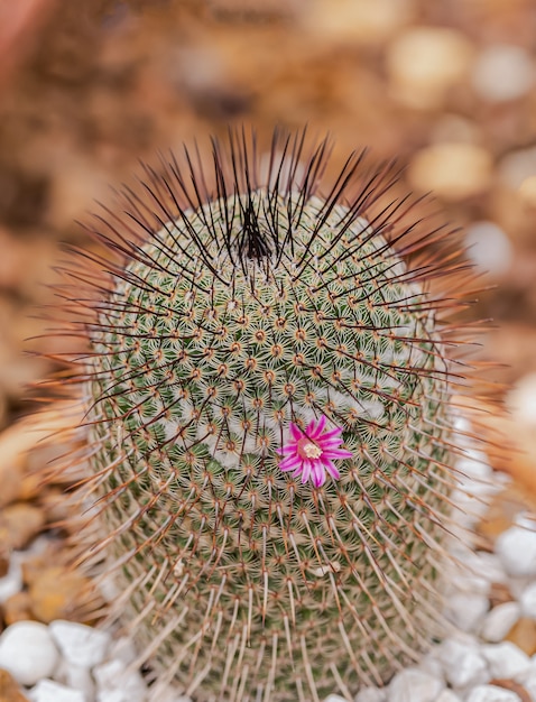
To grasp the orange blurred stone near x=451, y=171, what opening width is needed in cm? 2.2 cm
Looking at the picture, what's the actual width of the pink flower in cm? 1.4 cm
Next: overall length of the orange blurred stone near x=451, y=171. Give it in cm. 3.1 cm
